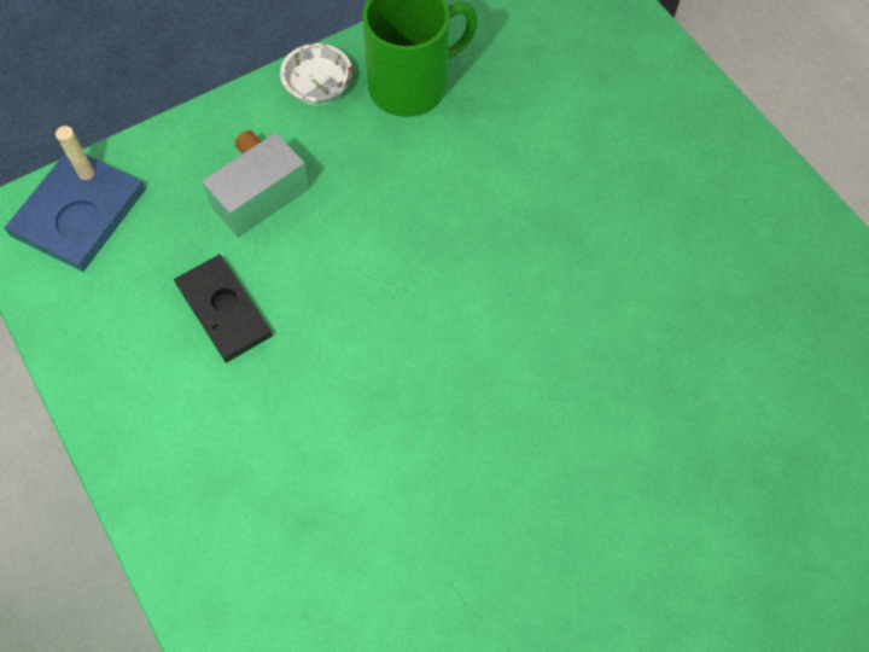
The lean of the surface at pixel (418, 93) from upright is 0 degrees.
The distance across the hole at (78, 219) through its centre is 3.8 cm.
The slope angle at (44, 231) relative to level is 0 degrees.
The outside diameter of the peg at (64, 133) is 1.3 cm.
